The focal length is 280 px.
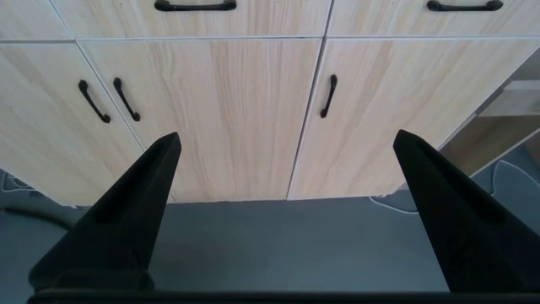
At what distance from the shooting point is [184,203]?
1217mm

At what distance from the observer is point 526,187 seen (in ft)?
4.663

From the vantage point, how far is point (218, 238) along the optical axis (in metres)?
1.149

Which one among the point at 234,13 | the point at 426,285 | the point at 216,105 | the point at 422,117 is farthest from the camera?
the point at 426,285

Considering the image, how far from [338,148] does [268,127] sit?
11.10 inches

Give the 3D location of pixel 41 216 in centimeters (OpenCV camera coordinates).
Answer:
(-96.0, 25.9, 117.0)

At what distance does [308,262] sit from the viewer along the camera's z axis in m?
1.111

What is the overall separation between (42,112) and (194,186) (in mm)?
557

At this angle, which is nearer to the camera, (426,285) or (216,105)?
(216,105)

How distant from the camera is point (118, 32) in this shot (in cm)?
48.9

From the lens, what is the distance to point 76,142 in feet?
2.603

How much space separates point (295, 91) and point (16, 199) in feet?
4.319

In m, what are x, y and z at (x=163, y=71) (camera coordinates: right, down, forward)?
(-0.220, -0.176, 0.577)

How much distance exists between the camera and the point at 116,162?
0.916 m

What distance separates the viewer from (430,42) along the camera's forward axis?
1.923 feet

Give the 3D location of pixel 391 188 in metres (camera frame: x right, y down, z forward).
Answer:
(0.564, 0.153, 1.256)

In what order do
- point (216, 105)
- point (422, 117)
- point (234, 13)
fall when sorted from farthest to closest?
1. point (422, 117)
2. point (216, 105)
3. point (234, 13)

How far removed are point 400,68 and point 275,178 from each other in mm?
625

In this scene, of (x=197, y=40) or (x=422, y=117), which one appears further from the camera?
(x=422, y=117)

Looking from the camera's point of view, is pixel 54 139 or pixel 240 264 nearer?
pixel 54 139

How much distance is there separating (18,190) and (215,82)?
118.9cm

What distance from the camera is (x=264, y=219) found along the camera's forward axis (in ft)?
3.886

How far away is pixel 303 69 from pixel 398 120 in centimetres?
39.1
